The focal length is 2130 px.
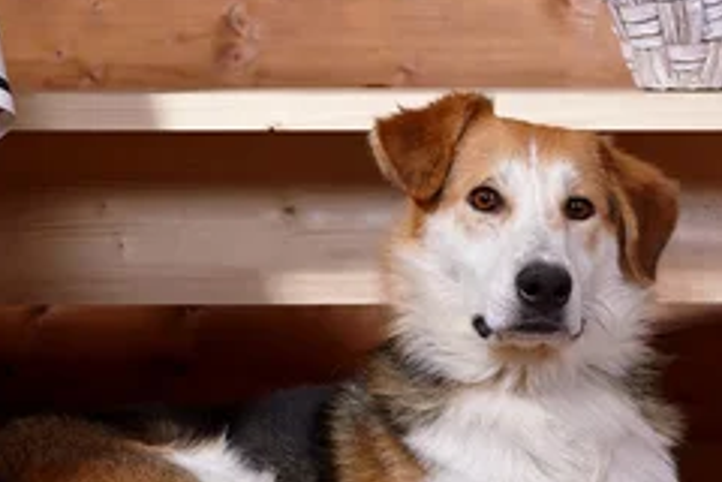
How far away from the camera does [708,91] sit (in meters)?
3.06

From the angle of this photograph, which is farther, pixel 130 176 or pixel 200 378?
pixel 200 378

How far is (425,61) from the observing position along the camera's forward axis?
4058mm

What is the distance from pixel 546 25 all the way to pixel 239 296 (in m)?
0.92

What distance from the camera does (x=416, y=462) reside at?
2965 mm

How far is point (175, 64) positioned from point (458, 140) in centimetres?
137

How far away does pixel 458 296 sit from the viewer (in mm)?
2944

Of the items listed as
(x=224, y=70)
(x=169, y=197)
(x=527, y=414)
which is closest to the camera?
(x=527, y=414)

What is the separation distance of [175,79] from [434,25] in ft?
1.75

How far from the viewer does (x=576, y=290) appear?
111 inches

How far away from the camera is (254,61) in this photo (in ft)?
13.7

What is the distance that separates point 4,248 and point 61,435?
0.59m

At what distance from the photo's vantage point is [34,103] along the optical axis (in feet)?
10.4

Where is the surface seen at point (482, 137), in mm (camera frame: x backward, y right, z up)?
(-2944, 168, 143)

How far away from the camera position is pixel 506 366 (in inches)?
117

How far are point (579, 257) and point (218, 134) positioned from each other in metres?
0.82

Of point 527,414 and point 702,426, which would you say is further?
point 702,426

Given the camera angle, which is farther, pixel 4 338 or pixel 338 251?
pixel 4 338

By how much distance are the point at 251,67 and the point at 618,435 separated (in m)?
1.46

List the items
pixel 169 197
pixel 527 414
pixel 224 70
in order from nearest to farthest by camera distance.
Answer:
pixel 527 414
pixel 169 197
pixel 224 70

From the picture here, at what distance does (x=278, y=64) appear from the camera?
415 cm

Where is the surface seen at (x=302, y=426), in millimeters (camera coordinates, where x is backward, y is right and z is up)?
(-3122, -85, -269)

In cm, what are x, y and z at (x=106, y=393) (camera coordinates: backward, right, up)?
(-429, -50, -30)
